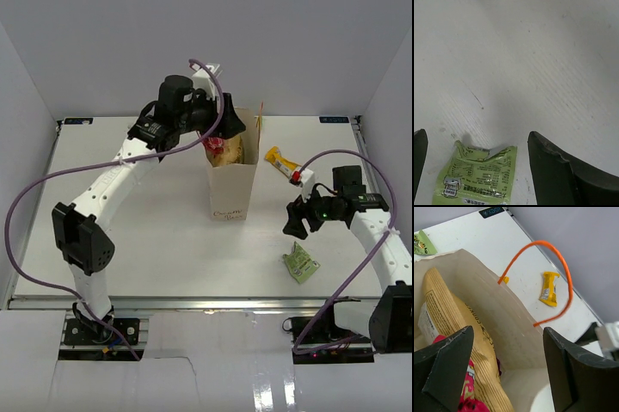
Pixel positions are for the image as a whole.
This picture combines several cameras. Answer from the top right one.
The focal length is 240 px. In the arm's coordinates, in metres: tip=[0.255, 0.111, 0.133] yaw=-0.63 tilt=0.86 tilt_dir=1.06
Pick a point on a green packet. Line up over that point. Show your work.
Green packet: at (475, 184)
Going straight down, the gripper lands at: (496, 121)
Error right in the image ~ -0.025 m
Error up in the image ~ -0.075 m
Image right, in the arm's axes = (cos(yaw), sin(yaw)) = (cos(-0.63), sin(-0.63)) = (0.808, -0.589)
Image up, in the arm's axes = (-sin(yaw), cos(yaw)) = (0.589, 0.808)
Move = error right * image right + error up * image up = -0.025 * (0.808, -0.589) + (-0.075) * (0.589, 0.808) = (-0.064, -0.046) m
New position = tip + move = (0.255, 0.111) + (-0.064, -0.046) = (0.191, 0.065) m
Distance to move = sqrt((-0.064)**2 + (-0.046)**2) = 0.079 m
Lined up before moving (within 0.02 m)? 0.079 >= 0.02, so no
